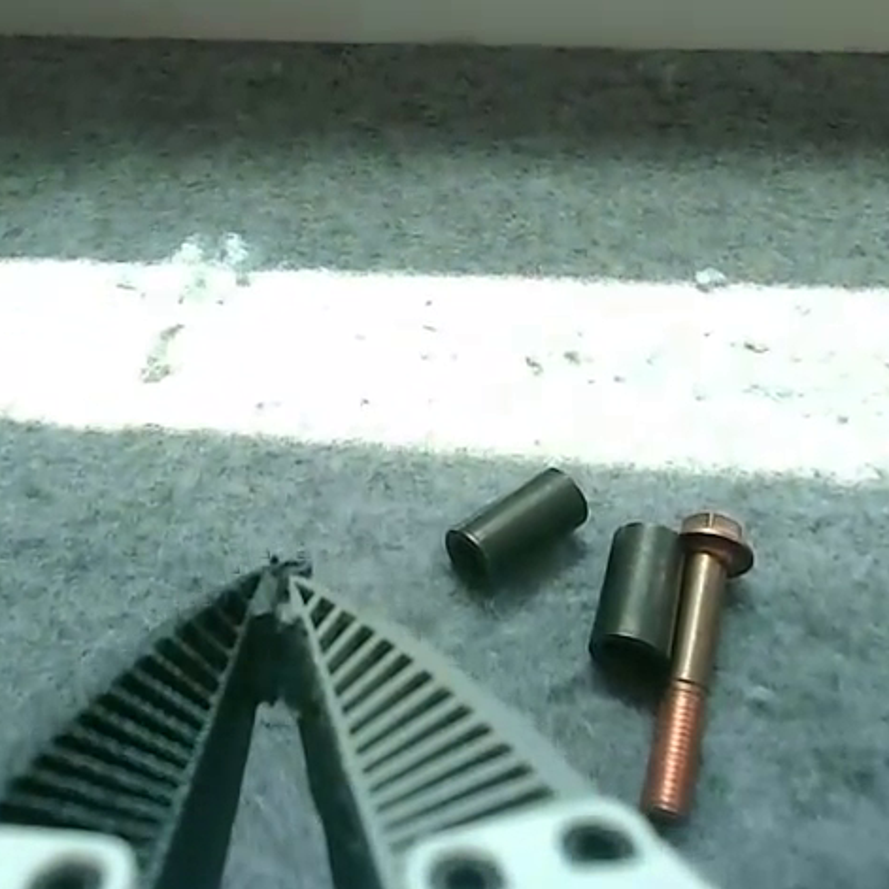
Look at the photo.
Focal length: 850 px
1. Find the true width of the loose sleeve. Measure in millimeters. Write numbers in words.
Sixteen millimetres.
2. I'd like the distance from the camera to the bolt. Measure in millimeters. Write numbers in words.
One hundred ninety-seven millimetres.
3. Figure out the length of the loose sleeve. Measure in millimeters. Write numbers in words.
Thirty-seven millimetres.
